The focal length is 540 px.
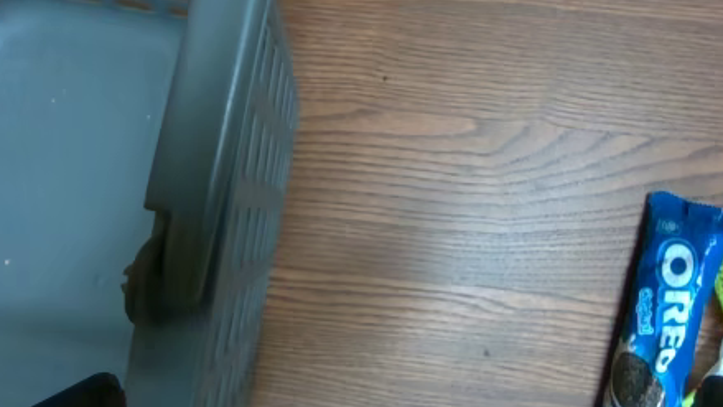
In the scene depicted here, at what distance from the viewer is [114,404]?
9.5cm

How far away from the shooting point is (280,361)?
0.391m

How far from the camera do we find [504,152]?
38.8 centimetres

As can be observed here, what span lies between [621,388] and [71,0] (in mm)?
460

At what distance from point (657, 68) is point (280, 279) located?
0.320m

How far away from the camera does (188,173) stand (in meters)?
0.116

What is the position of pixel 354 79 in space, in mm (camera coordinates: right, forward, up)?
(-4, 398, 91)

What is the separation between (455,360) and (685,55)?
0.284 m

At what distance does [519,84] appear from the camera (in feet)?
1.279

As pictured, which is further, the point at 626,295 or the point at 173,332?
the point at 626,295

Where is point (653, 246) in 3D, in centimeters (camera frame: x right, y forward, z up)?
(20.4, 35.9, -3.0)

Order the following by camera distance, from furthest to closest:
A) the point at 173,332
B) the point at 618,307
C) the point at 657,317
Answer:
1. the point at 618,307
2. the point at 657,317
3. the point at 173,332

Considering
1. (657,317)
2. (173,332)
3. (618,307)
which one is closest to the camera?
(173,332)

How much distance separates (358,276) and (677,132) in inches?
10.20

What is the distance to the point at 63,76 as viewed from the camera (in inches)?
15.23

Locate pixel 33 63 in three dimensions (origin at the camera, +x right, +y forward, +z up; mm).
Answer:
(-227, 388, 97)

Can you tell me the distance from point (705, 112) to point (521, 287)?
190 mm

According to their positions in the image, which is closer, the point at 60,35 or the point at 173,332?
the point at 173,332

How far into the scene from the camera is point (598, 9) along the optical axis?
0.389m

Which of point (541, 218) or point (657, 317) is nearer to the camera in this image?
point (657, 317)

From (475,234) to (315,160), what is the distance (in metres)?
0.129

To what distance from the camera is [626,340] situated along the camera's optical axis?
0.359 metres

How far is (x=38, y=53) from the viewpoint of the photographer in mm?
389
